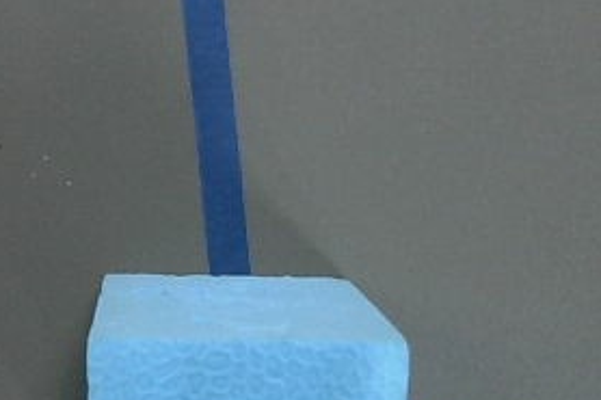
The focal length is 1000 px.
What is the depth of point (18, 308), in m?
0.24
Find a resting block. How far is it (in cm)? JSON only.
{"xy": [182, 344], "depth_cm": 17.8}
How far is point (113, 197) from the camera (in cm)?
23.9
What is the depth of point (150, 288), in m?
0.22
